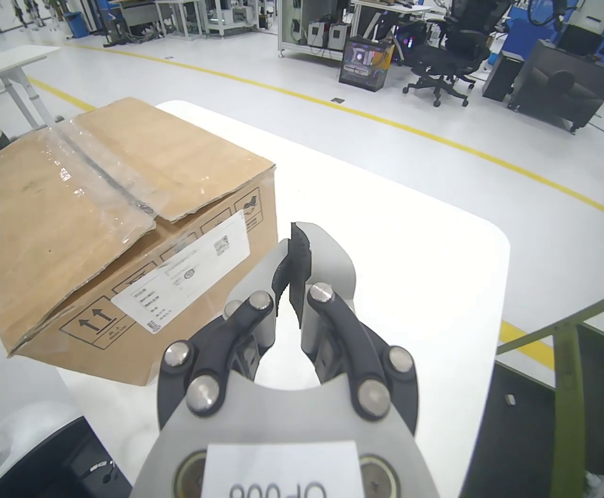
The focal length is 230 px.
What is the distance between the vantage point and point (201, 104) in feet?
6.943

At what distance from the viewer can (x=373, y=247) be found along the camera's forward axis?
1.203 ft

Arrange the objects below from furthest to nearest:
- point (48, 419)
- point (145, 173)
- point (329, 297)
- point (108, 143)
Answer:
point (48, 419), point (108, 143), point (145, 173), point (329, 297)

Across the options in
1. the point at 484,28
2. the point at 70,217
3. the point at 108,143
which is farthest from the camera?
the point at 484,28

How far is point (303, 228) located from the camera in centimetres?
11.7

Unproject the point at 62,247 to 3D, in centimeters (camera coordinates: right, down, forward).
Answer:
(-16.9, 0.4, 16.2)

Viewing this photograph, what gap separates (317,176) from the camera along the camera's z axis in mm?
481

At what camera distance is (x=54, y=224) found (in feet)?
0.581

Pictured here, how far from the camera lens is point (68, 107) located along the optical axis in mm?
2112

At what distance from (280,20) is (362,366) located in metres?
4.084

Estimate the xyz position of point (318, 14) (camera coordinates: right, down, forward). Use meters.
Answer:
(0.400, -3.017, 2.777)

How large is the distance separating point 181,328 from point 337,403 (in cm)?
23.6

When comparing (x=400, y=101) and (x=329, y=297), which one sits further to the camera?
(x=400, y=101)

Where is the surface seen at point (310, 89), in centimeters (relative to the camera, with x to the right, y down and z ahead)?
(23.0, -165.9, 238.3)

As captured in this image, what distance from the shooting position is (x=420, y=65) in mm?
2268

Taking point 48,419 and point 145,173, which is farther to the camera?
point 48,419

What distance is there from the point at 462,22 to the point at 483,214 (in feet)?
7.563

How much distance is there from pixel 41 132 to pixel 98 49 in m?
5.446

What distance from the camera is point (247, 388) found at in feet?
0.198

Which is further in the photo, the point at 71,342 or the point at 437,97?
the point at 437,97

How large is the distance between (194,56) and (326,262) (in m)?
4.266

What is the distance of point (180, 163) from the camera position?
223 millimetres

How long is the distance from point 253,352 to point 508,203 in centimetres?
195.5
